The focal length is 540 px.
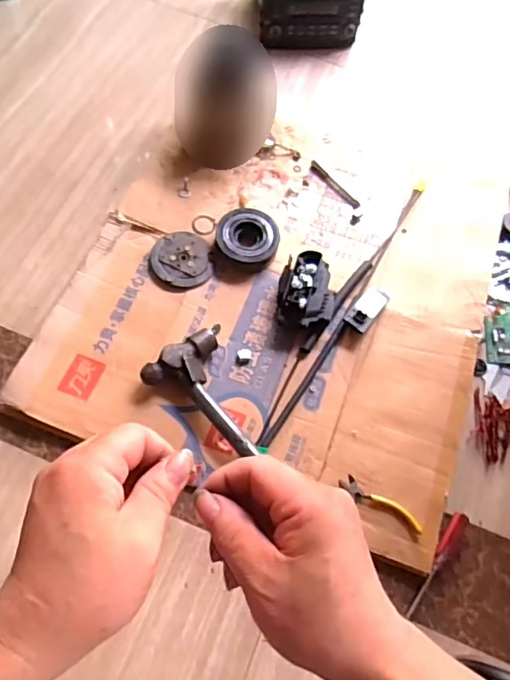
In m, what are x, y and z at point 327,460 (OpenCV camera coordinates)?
(0.103, 0.171, 0.771)

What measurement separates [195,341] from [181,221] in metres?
0.246

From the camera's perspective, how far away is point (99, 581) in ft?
0.783

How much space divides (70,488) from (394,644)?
169 mm

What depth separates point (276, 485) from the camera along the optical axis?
0.906 feet

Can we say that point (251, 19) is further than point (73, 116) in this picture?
Yes

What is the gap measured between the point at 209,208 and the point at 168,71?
38.9 centimetres

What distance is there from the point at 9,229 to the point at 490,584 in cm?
92.0

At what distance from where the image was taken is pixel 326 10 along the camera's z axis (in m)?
1.116

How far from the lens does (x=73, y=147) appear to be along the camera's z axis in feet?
3.301

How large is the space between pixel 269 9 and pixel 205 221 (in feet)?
1.670

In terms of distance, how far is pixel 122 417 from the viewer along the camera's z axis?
0.765m

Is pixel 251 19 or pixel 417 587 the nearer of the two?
pixel 417 587

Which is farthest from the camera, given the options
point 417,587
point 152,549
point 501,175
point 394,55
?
point 394,55

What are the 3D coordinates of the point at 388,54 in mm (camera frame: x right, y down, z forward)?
(290, -621, 1178)

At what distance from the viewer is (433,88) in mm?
1146

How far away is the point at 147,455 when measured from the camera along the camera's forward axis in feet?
0.970

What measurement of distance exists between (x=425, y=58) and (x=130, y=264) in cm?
82.1

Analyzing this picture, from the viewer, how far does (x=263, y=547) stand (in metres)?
0.269

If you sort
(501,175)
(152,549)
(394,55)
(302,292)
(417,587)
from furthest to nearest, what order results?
1. (394,55)
2. (501,175)
3. (302,292)
4. (417,587)
5. (152,549)

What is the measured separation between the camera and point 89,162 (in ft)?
3.266

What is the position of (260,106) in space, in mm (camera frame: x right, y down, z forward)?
(9, -380, 880)

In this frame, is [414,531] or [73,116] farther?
[73,116]
